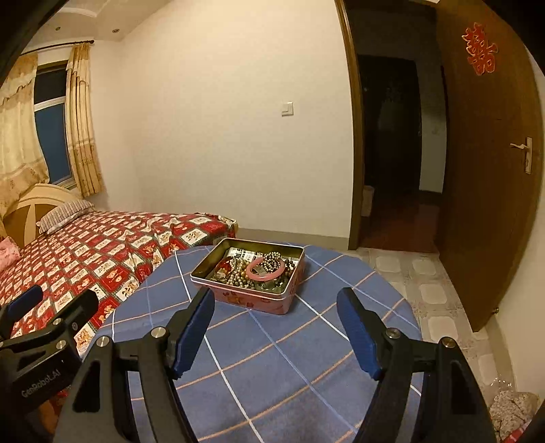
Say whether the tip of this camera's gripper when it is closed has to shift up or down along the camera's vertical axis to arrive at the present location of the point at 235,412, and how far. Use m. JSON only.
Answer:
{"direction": "down", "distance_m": 0.186}

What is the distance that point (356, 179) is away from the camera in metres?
1.31

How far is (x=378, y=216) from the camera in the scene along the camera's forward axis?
2.08 meters

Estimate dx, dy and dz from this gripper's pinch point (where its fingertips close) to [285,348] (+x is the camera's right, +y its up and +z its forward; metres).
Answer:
(0.015, -0.132, 0.151)

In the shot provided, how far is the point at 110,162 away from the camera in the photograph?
67.00 inches

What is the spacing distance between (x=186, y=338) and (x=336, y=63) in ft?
4.99

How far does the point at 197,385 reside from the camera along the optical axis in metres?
0.22

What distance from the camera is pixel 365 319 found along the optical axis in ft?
0.28

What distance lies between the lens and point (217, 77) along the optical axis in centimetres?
122.8

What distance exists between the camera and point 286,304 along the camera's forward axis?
1.117ft

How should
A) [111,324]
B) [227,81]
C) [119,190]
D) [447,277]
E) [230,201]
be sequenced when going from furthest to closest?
[119,190]
[230,201]
[227,81]
[447,277]
[111,324]

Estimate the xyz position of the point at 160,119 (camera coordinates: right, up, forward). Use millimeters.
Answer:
(-1062, 1070, 1516)

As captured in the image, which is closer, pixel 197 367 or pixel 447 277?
pixel 197 367

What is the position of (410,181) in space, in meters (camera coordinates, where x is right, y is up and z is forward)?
(1.944, 0.763, 2.475)

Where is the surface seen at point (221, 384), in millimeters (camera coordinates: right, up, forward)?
(-73, -205, 228)

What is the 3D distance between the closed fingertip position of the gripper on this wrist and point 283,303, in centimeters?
21.3

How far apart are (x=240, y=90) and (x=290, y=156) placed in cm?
63.6

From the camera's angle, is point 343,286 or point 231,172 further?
point 231,172

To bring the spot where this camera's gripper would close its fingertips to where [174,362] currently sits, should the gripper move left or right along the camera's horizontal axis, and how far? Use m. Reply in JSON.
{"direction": "left", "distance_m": 0.039}

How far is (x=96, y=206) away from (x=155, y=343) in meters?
2.50

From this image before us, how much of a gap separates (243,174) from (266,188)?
21.7cm

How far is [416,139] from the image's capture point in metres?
2.19

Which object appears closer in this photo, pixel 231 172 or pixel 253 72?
pixel 253 72

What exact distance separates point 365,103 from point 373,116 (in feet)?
0.69

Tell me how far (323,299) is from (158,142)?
200.6 cm

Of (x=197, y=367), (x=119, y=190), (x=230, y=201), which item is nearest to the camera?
(x=197, y=367)

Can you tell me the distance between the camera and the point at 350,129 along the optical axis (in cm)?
116.8
